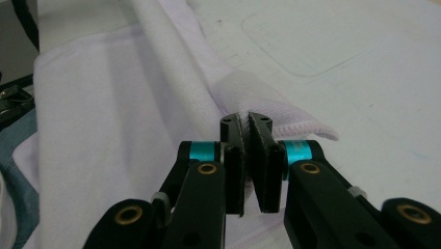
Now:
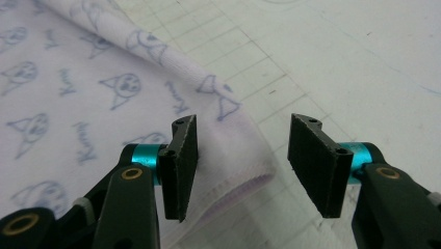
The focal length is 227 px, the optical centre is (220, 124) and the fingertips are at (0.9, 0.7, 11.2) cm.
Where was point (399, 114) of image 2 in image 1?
[392, 170]
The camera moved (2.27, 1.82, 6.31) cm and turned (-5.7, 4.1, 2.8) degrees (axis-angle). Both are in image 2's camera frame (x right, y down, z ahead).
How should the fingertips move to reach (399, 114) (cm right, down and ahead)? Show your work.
In image 1: (392, 170)
Lens distortion: small
Corrected for the turn = (392, 170) rotated by (5.7, -4.1, -2.8) degrees = (367, 138)
Shift in x = 367 - 399 = -32 px
Pixels from centre = 367 - 220 = 147 px
Depth = (focal length · move right - pixels from centre · move ahead) / shift = (227 · 2.27 - 147 · 6.31) / (-32) = (515.29 - 927.57) / (-32) = -412.28 / (-32) = 12.9 cm
Right of the camera = (x - centre x) · depth / focal length = (399 - 220) · 12.9 / 227 = 10.2 cm
Down from the camera = (y - centre y) · depth / focal length = (114 - 124) · 12.9 / 227 = -0.6 cm
Offset = (right, down, depth) - fingertips = (10.2, -0.6, 12.9) - (0.9, 0.7, 11.2) = (9.3, -1.3, 1.7) cm
Would closing now pinch that exact spot? no
